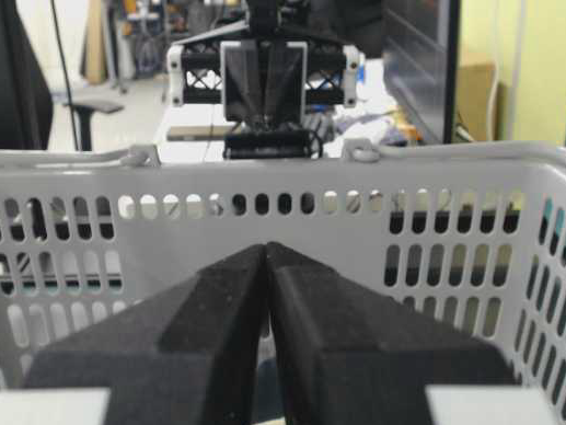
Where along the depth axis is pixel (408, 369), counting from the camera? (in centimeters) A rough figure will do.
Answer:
8
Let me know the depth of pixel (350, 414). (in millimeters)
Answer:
78
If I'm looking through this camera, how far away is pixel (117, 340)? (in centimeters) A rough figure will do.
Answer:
9
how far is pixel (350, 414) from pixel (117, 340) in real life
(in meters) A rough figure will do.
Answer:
0.03
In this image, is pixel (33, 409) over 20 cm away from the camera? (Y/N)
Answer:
N
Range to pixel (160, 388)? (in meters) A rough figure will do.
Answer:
0.08
